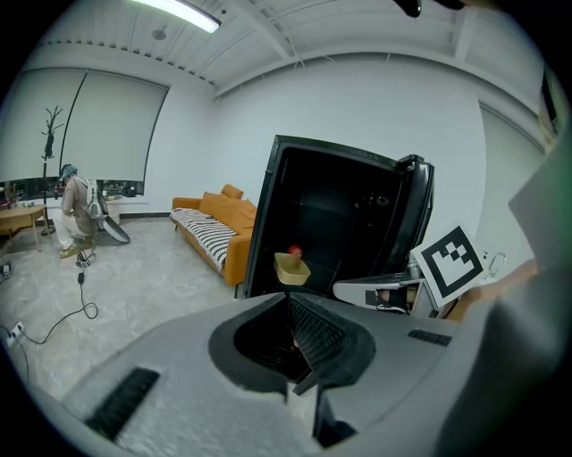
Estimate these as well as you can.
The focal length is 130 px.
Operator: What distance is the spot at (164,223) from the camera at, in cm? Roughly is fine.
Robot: 193 cm from the camera.
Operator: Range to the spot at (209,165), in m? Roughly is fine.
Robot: Maybe 2.16 m.
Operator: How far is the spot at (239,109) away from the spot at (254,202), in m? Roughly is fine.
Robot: 1.74 m
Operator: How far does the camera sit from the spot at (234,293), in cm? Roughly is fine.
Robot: Approximately 102 cm.
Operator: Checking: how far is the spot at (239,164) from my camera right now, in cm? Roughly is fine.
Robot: Roughly 176 cm from the viewpoint.
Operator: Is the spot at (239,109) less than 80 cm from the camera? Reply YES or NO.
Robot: NO
